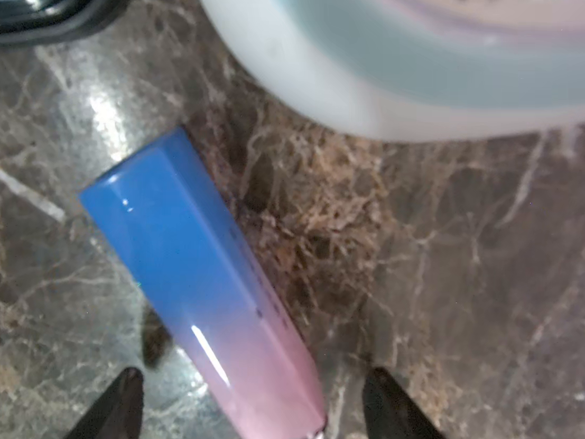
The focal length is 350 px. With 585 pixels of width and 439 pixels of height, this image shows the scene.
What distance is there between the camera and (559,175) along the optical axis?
8.5 centimetres

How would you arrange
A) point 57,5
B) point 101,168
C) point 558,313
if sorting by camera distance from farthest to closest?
1. point 558,313
2. point 101,168
3. point 57,5

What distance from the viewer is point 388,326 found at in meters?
0.099

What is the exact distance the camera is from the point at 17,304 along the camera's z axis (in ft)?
0.300

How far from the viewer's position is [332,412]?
0.111 meters

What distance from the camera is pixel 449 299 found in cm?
9.7

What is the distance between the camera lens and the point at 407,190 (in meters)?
0.083

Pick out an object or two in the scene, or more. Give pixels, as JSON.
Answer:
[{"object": "blue-to-pink lipstick", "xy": [202, 292]}]

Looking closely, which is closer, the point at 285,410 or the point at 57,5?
the point at 57,5

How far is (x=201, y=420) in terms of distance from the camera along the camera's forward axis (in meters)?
0.111

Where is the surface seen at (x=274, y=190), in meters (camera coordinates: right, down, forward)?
(-0.005, -0.006, 0.081)

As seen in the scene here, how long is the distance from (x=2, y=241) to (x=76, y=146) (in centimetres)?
3.4

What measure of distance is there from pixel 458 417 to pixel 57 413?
0.394ft

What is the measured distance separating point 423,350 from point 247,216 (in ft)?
0.196

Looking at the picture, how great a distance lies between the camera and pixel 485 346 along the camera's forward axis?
0.342 feet

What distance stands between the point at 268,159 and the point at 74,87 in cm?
4.4

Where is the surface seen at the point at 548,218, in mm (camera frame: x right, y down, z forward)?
(58, -1, 89)

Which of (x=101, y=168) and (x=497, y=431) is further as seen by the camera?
(x=497, y=431)
